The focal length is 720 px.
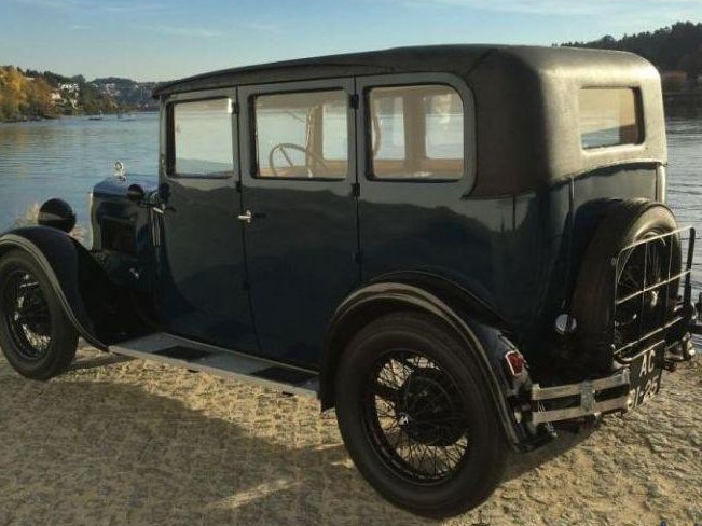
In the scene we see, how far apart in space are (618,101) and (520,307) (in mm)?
1429

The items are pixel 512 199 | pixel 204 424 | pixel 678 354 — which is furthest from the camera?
pixel 204 424

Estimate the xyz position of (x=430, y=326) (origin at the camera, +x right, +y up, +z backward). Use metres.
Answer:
(0.37, -0.29, -3.32)

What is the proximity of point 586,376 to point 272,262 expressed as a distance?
6.12 ft

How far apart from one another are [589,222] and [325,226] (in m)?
1.37

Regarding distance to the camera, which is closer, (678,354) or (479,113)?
(479,113)

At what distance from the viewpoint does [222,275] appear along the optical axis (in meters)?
4.59

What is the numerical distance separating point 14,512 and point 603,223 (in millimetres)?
3250

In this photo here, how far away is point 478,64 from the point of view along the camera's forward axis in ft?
10.7

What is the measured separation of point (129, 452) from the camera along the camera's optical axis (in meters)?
4.36

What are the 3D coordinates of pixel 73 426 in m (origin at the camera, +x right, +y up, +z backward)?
(-1.79, -1.06, -4.75)

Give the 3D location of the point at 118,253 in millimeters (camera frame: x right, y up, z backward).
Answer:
(-1790, 72, -5597)

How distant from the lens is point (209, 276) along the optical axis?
184 inches

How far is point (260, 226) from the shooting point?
4277 millimetres

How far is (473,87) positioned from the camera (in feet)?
10.8

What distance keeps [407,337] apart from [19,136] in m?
84.0

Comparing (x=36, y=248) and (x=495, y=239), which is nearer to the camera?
(x=495, y=239)

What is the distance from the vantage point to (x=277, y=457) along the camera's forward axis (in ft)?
13.9

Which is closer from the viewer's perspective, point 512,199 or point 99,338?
point 512,199

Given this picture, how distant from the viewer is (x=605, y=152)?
3616 mm

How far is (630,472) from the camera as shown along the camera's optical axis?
156 inches

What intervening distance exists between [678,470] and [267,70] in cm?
318

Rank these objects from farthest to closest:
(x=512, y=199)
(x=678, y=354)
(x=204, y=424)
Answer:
(x=204, y=424) > (x=678, y=354) > (x=512, y=199)
